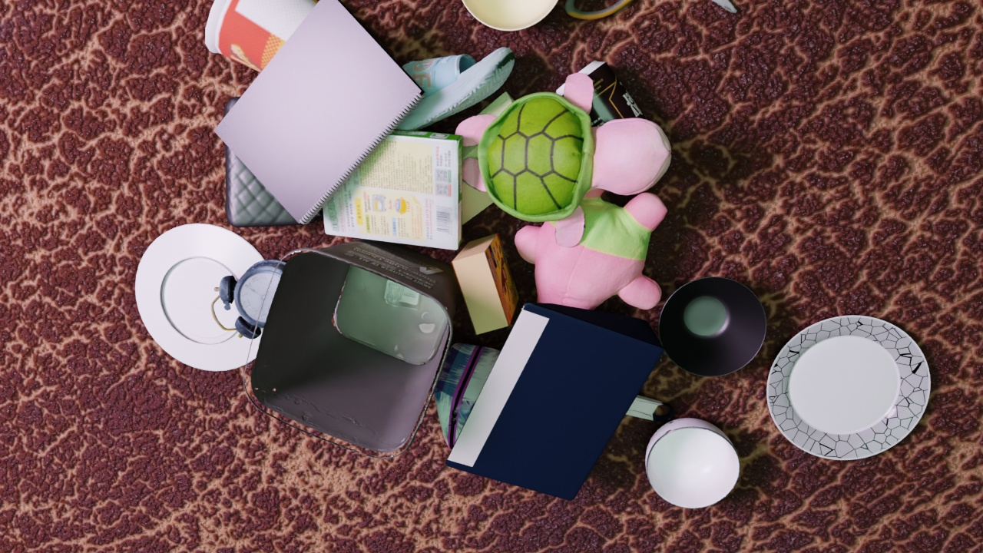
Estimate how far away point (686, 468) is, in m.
0.86
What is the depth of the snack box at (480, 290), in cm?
84.5
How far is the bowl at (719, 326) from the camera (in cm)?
85.9
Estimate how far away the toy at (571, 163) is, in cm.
76.1
